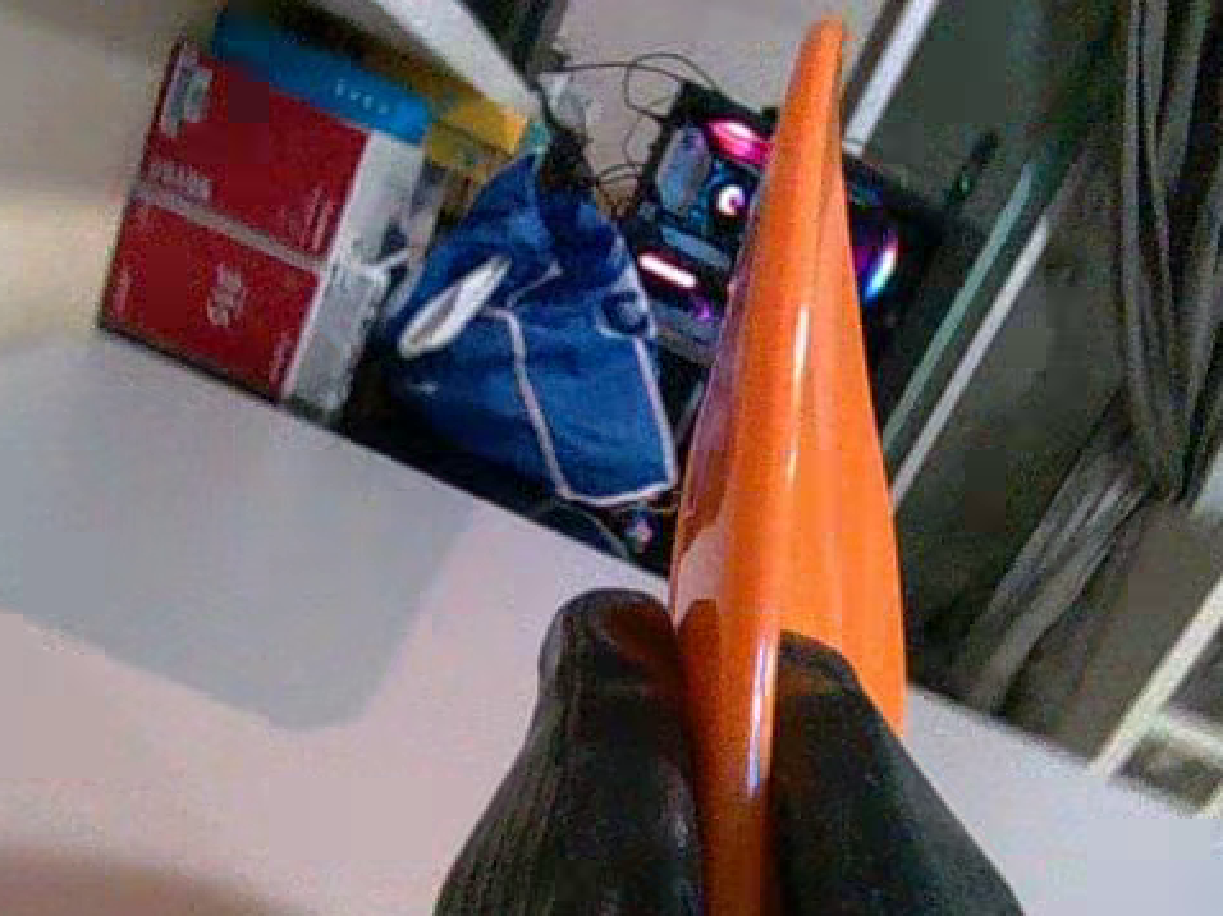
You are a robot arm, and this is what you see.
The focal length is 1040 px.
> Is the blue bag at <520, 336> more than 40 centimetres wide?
no
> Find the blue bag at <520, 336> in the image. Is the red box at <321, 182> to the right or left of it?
left
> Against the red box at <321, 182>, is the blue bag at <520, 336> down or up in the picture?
down
